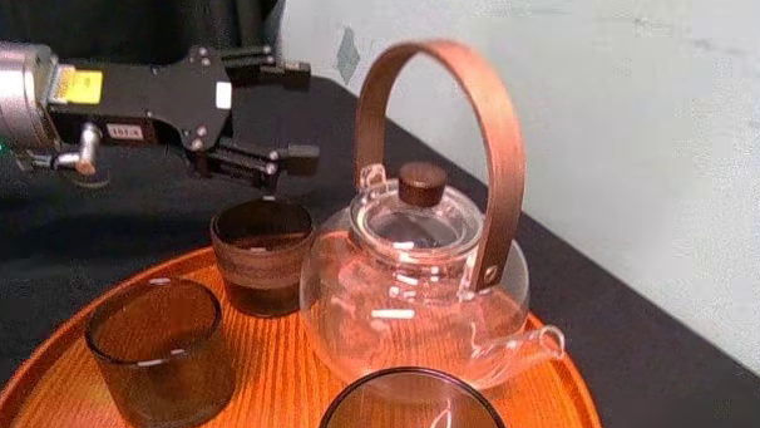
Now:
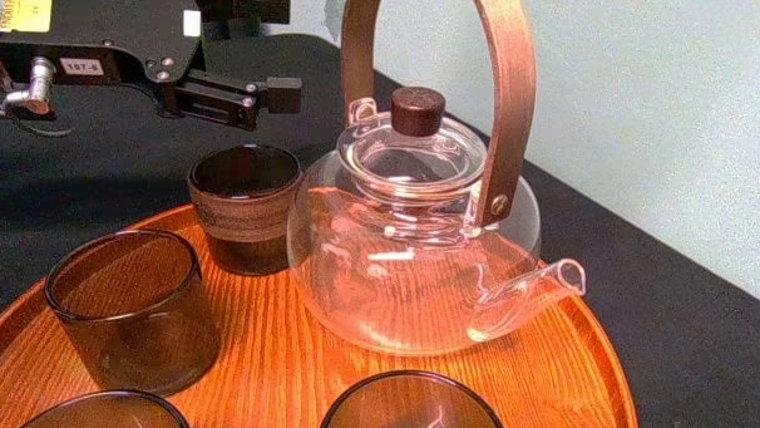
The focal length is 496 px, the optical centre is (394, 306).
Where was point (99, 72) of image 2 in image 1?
[139, 136]
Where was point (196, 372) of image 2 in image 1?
[214, 406]
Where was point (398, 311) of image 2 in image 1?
[397, 358]
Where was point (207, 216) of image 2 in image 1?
[227, 264]
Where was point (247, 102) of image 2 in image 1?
[270, 169]
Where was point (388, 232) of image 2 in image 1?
[391, 292]
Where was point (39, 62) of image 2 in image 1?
[88, 128]
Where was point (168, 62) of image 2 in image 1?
[202, 131]
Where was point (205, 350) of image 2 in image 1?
[222, 386]
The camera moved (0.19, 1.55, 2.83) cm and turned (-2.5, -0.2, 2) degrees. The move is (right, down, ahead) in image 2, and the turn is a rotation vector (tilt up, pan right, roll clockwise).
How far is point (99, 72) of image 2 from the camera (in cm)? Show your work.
In image 1: (139, 136)
Lens distortion: small
Corrected for the turn = (139, 136) rotated by (2.5, 0.2, -2) degrees = (131, 121)
Parallax in y = 121 - 72 = 49 px
Pixels from centre = 121 - 306 = -185 px
Depth = (focal length * move down - pixels from centre * move ahead) / parallax = (496 * 1.55 - (-185) * 2.83) / 49 = (768.8 - (-523.55)) / 49 = 1292.35 / 49 = 26.4 cm
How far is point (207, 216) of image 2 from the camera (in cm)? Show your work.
In image 1: (227, 264)
Lens distortion: small
Corrected for the turn = (227, 264) rotated by (2.5, 0.2, -2) degrees = (226, 248)
Parallax in y = 248 - 216 = 32 px
Pixels from centre = 248 - 306 = -58 px
Depth = (focal length * move down - pixels from centre * move ahead) / parallax = (496 * 1.55 - (-58) * 2.83) / 32 = (768.8 - (-164.14)) / 32 = 932.94 / 32 = 29.2 cm
